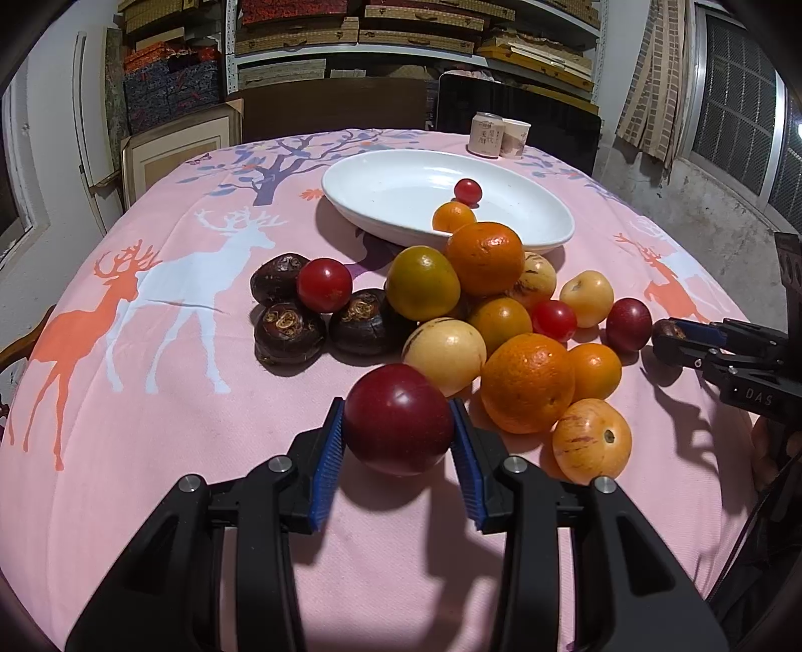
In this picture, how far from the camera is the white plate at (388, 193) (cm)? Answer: ~32.0 centimetres.
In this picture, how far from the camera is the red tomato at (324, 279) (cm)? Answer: ~15.1 centimetres.
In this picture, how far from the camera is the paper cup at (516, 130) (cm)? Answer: ~49.1 centimetres.
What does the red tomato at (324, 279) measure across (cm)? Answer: ~2.9 centimetres.
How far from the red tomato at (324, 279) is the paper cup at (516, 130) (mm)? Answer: ~579 millimetres.
